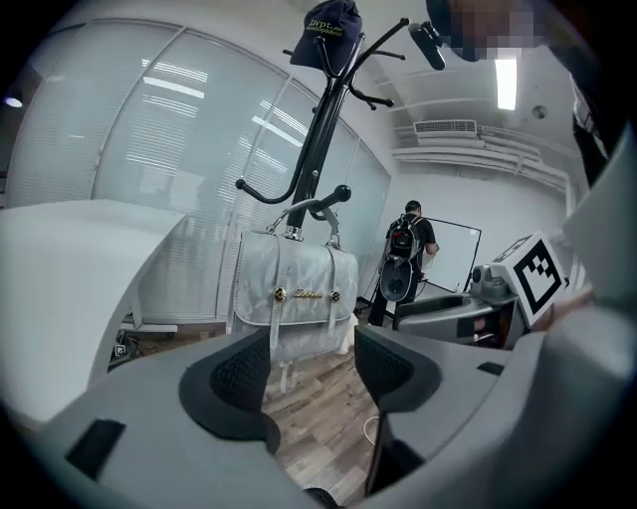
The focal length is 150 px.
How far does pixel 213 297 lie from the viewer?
3.631 ft

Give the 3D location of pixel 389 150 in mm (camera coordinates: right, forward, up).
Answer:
(1273, 2221, 1881)

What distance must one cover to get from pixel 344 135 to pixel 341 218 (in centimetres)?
104.6

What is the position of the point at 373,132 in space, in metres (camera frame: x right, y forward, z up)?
(0.842, 1.839, 1.876)

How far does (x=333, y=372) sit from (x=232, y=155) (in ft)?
6.121

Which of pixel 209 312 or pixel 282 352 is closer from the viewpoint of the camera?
pixel 282 352

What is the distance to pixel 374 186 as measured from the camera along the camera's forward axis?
220.7 cm

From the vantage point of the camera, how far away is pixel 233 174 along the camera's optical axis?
0.972m

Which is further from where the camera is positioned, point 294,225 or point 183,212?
point 183,212

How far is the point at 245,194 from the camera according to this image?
1080mm

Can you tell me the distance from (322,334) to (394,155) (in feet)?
10.756

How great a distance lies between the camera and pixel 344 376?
100.9cm

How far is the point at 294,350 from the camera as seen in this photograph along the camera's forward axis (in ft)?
0.669

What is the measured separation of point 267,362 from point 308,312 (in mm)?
120

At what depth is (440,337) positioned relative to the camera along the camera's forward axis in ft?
0.337

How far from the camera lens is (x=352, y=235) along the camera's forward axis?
2146 millimetres

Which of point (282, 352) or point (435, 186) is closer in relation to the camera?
point (282, 352)

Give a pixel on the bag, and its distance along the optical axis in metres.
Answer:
(294, 293), 0.188 metres

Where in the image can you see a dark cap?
[331, 22]
